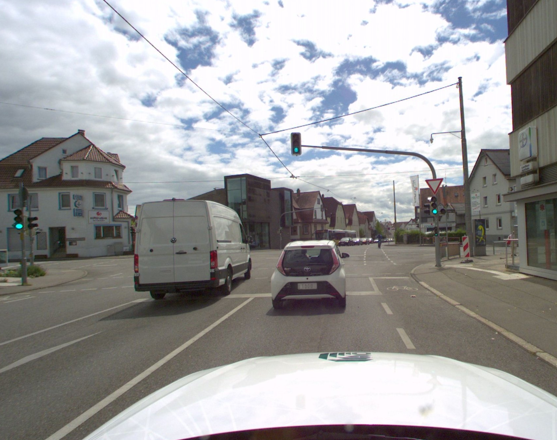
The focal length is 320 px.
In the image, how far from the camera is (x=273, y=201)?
49.2 m

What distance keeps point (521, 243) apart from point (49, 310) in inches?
523

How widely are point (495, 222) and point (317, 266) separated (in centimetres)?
4185

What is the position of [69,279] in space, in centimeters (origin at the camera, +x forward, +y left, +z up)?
(1773, 976, -290)

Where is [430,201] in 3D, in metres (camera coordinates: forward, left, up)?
(73.20, -37.91, 4.56)

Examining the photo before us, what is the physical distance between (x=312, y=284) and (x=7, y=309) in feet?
27.7

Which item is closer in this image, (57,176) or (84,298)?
(84,298)

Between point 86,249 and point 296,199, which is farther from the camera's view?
point 296,199

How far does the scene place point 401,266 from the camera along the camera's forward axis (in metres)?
14.9

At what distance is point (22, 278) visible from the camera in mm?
17607

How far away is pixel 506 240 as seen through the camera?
968 centimetres

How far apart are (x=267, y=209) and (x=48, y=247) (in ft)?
78.1

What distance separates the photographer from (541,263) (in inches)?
309

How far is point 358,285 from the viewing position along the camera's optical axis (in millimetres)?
9493

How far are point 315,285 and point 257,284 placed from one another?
4772mm

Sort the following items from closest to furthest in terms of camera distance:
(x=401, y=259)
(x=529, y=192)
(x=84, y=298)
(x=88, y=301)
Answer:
(x=529, y=192) → (x=88, y=301) → (x=84, y=298) → (x=401, y=259)

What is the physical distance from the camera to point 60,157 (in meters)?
40.2

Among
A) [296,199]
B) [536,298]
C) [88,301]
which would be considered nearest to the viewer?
[536,298]

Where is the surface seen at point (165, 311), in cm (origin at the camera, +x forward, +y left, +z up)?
(758, 236, -199)

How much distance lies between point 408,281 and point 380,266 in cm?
533

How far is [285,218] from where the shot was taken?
2027 inches

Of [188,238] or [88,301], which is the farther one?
[88,301]

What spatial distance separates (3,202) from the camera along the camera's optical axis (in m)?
39.0
